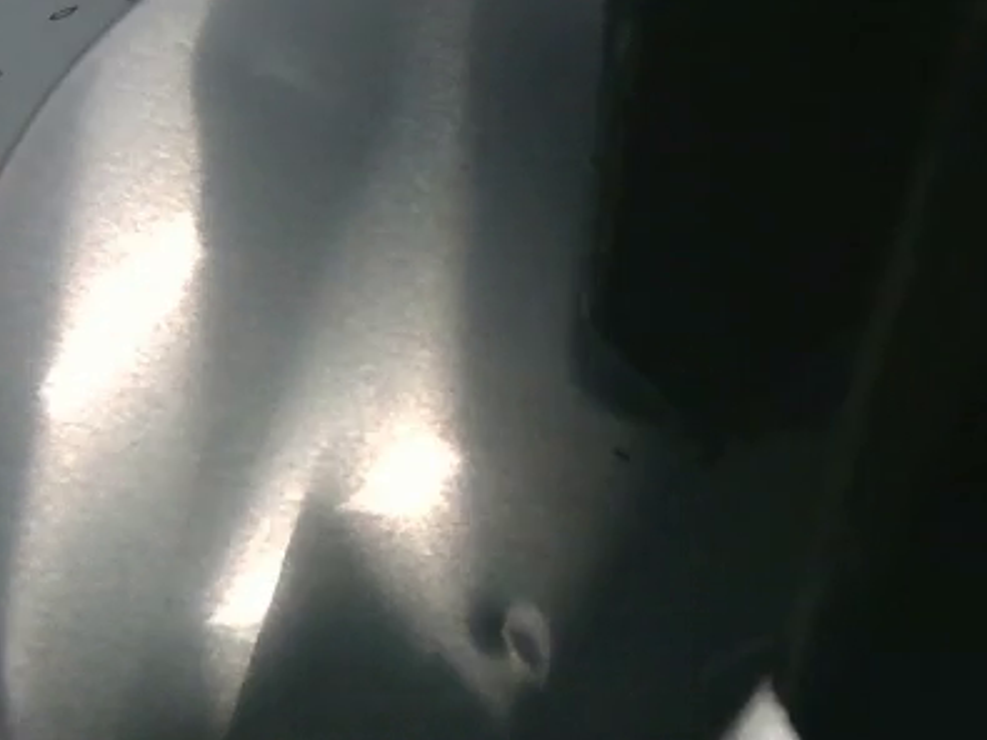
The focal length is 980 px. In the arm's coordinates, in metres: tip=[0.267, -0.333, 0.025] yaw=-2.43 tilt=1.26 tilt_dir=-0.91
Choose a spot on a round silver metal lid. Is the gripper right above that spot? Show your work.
Round silver metal lid: at (263, 431)
Going straight down, the gripper lands at: (521, 460)
Gap right in the image ≈ -0.029 m
Gap up in the image ≈ -0.023 m (measured parallel to the ground, though from here the point appears above the landing spot)
Image right, in the arm's axes = (cos(yaw), sin(yaw)) = (cos(-2.43), sin(-2.43)) = (-0.757, -0.653)
Image up, in the arm's axes = (-sin(yaw), cos(yaw)) = (0.653, -0.757)
Move = gap right × image right + gap up × image up = -0.029 × (-0.757, -0.653) + (-0.023) × (0.653, -0.757) = (0.007, 0.036) m
Goal = tip + move = (0.267, -0.333) + (0.007, 0.036) = (0.274, -0.297) m
Distance to move = √(0.007² + 0.036²) = 0.037 m
Lined up (within 0.02 m)? 0.037 ≥ 0.02, so no
